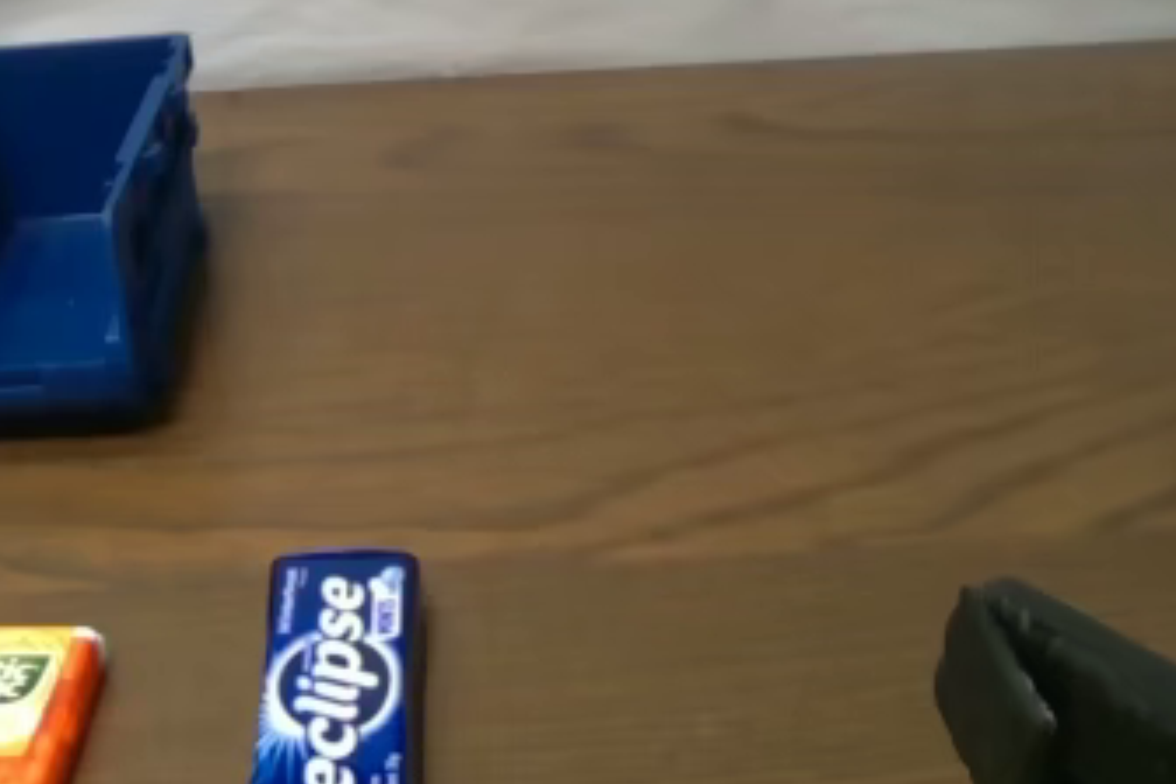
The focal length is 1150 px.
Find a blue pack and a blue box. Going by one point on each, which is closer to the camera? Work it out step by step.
Blue pack: at (337, 722), depth ≈ 25.8 cm
Blue box: at (1, 232), depth ≈ 48.4 cm
Comparison: 25.8 < 48.4
Closer to the camera: blue pack
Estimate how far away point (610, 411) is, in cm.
38.1
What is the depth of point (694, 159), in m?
0.54
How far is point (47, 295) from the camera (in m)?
0.45
